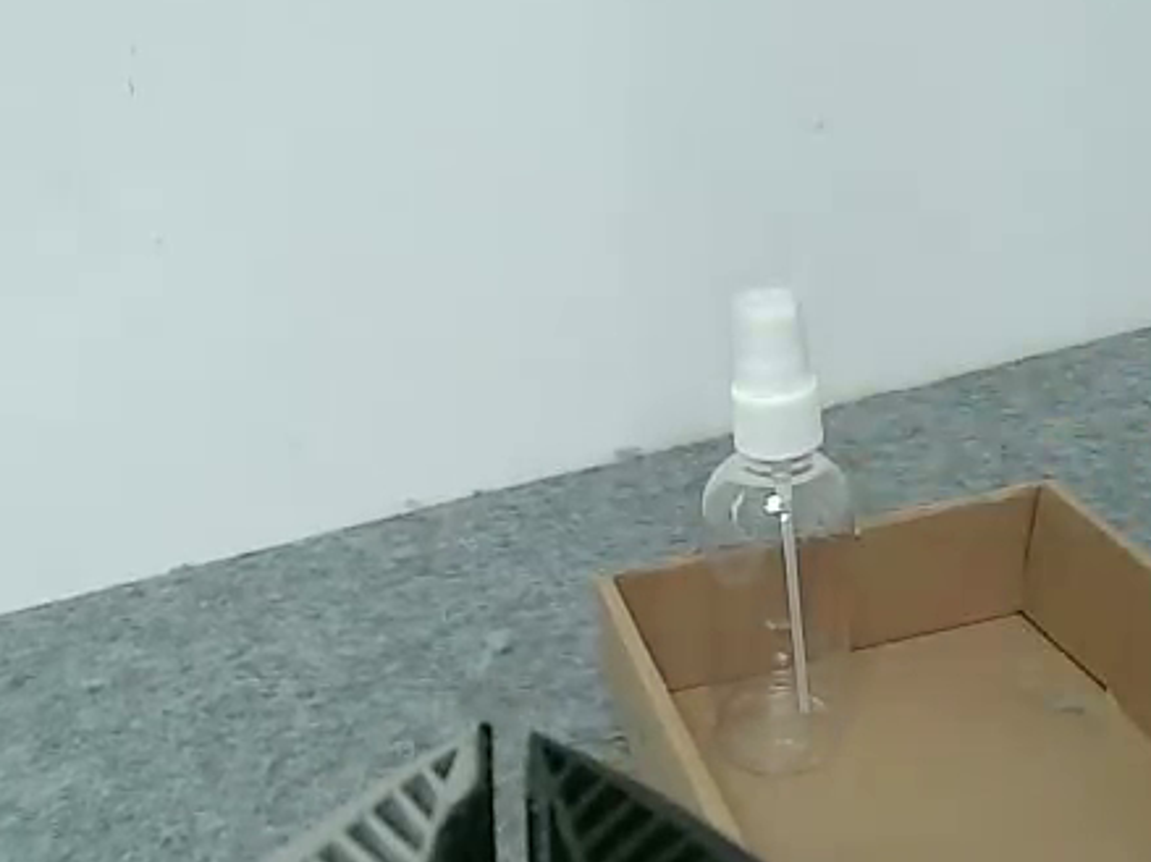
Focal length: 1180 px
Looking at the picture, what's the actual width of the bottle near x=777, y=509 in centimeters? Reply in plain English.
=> Something like 4.2 cm.
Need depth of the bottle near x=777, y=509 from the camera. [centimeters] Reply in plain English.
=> The bottle near x=777, y=509 sits about 32.0 cm away.
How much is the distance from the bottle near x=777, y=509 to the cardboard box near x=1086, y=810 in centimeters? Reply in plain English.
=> Close to 12.7 cm.
